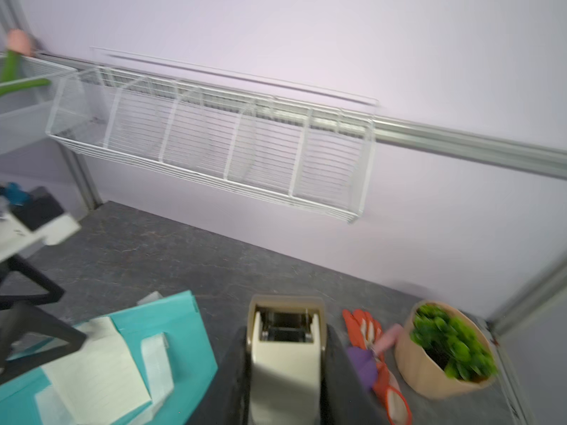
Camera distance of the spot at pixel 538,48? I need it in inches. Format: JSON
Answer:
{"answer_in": 13.0}
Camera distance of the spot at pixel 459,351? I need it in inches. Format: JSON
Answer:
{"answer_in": 15.1}
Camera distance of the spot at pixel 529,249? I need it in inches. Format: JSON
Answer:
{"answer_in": 19.8}
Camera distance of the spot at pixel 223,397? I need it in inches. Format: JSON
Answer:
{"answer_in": 2.5}
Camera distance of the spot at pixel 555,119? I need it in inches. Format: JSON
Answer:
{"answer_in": 14.6}
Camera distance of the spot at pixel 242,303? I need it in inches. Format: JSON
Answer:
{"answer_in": 22.2}
